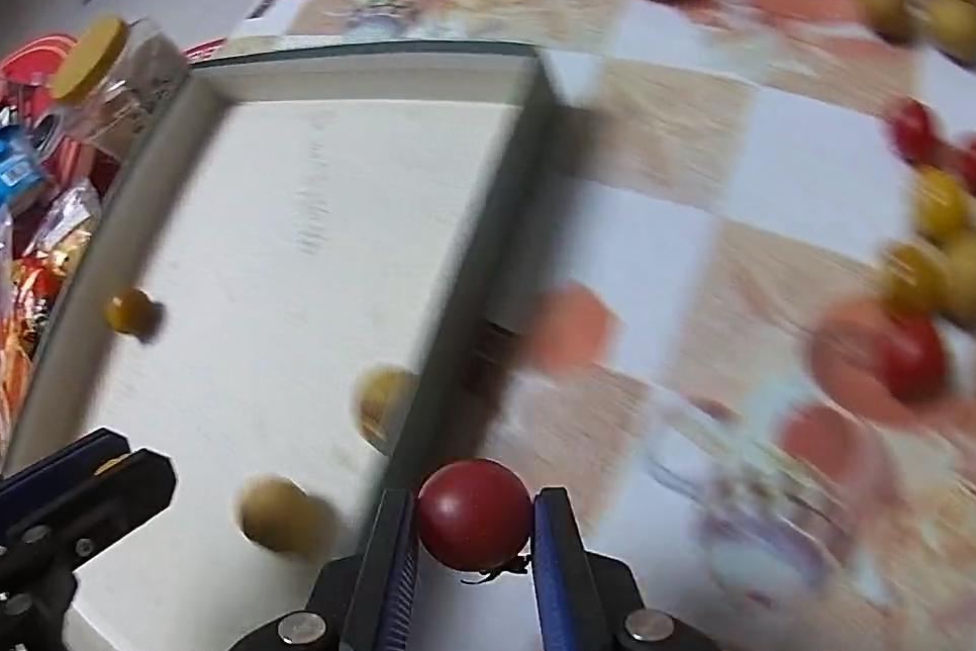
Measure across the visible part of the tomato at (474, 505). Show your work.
Actual size ~ 2.2 cm
Edge pixels: (474, 459), (474, 571)
Size in pixels = 571 - 459 = 112 px
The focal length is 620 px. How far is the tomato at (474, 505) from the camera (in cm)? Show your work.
Depth = focal length * actual size / size in pixels = 620 * 2.2 / 112 = 12.2 cm
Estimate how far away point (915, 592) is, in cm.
13.9
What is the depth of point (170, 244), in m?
0.292
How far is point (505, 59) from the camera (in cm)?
21.9
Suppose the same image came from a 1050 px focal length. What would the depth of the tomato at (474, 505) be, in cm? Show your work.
Depth = focal length * actual size / size in pixels = 1050 * 2.2 / 112 = 20.6 cm
